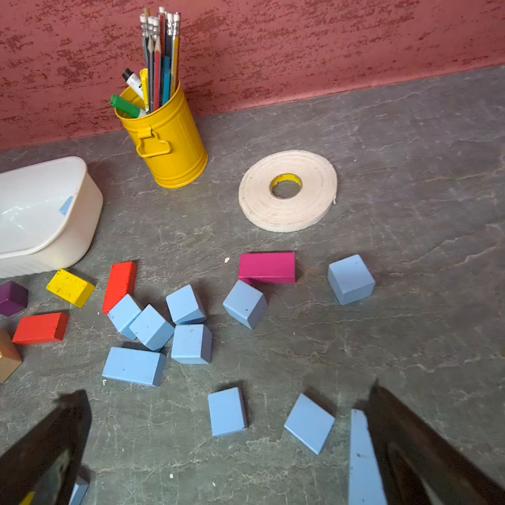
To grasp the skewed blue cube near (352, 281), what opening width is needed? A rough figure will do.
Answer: Approximately 3 cm.
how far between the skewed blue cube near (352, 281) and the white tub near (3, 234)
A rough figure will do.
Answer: Approximately 55 cm.
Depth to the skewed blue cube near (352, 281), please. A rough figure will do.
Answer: Approximately 26 cm.
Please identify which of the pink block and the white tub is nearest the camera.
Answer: The pink block.
